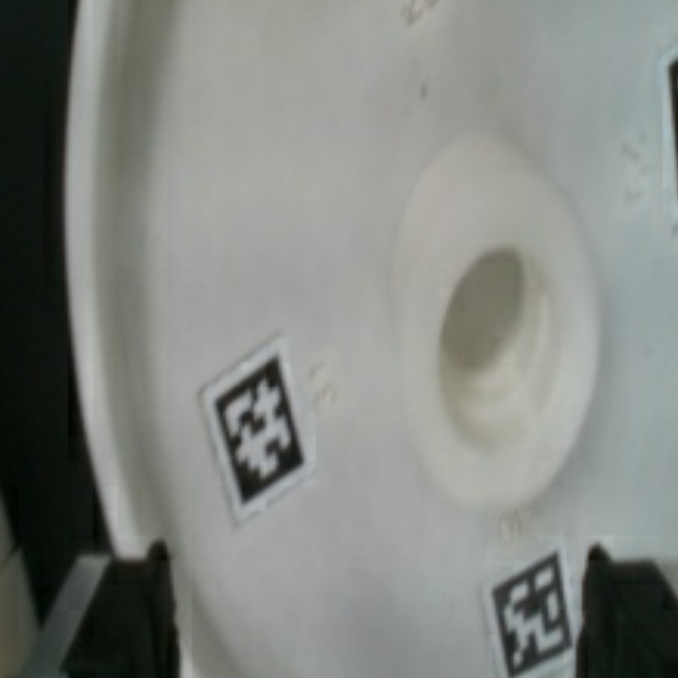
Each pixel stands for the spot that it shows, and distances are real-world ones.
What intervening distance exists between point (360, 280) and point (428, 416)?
3.1 cm

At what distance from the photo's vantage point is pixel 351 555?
144mm

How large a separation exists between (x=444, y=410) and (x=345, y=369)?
0.033 metres

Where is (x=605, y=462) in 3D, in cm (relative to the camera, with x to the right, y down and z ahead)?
(7.5, 2.0, 13.7)

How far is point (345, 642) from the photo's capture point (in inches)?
5.88

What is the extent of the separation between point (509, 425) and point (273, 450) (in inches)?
2.49

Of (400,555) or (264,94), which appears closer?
(264,94)

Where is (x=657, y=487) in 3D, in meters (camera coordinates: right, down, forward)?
(0.090, 0.024, 0.138)

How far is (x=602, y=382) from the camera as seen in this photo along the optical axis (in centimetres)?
13.3

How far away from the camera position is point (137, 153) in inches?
4.87

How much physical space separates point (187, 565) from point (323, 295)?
0.059 m

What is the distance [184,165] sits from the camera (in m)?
0.124

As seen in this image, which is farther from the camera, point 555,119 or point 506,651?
point 506,651

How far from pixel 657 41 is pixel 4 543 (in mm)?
192

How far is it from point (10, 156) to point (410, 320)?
10.6 centimetres

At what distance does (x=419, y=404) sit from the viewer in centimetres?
10.8

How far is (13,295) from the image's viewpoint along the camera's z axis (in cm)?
13.5

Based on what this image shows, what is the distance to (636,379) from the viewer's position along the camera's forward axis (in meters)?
0.133

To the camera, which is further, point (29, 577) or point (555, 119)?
point (29, 577)

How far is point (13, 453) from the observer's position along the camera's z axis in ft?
0.468

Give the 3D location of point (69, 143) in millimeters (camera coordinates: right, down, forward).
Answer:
(-62, -25, 115)
